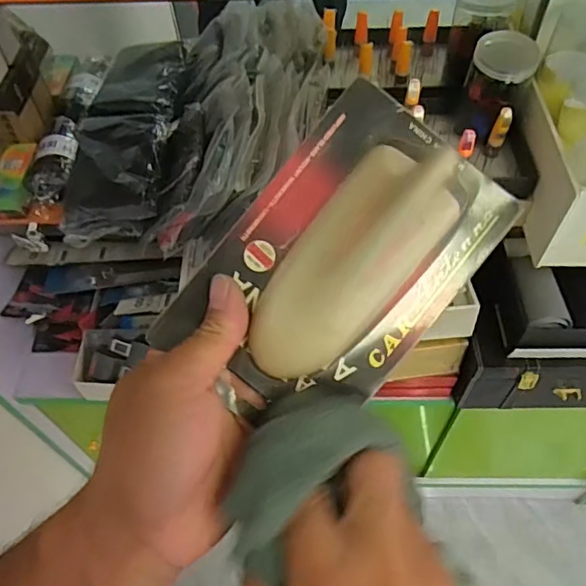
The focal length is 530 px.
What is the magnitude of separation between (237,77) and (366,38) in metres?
0.234

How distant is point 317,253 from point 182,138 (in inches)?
21.78

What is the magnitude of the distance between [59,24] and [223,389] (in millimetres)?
1114

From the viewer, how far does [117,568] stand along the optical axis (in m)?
0.231

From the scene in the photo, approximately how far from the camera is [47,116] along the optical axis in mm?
791

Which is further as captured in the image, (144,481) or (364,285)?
(364,285)

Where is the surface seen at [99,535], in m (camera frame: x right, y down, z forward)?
(-0.082, 0.103, 0.225)

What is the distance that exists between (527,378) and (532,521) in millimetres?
789

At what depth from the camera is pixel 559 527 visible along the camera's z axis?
1.325 m

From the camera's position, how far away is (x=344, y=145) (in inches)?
11.11

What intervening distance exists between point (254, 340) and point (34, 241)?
1.755 ft

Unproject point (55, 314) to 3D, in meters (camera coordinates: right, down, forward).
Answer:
(-0.394, 0.036, 0.881)

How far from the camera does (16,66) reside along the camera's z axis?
28.17 inches

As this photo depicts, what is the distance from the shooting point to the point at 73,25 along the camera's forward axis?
3.710 feet

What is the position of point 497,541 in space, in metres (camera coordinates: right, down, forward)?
(0.509, 0.620, 1.327)

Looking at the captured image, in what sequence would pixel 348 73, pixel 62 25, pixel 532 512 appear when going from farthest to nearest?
pixel 532 512
pixel 62 25
pixel 348 73

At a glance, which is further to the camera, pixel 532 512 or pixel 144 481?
pixel 532 512

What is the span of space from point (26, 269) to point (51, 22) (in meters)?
0.537

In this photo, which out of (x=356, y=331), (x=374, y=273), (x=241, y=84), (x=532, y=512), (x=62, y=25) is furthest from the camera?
(x=532, y=512)

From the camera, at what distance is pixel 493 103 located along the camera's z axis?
2.133 feet

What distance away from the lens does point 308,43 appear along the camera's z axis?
2.400ft

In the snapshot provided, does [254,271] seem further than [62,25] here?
No

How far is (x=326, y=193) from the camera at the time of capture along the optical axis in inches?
11.09
